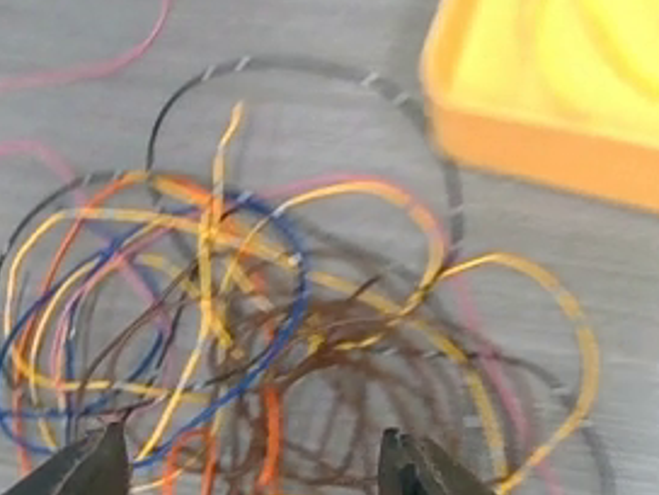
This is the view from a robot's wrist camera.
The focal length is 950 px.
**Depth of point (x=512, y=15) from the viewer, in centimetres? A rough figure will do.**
36 centimetres.

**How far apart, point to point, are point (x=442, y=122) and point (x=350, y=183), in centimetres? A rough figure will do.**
5 centimetres.

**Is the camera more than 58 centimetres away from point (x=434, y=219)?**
No.

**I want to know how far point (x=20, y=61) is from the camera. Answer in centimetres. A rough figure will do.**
38 centimetres.

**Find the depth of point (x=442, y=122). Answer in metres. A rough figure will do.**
0.31 metres.

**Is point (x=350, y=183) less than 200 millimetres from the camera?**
No.

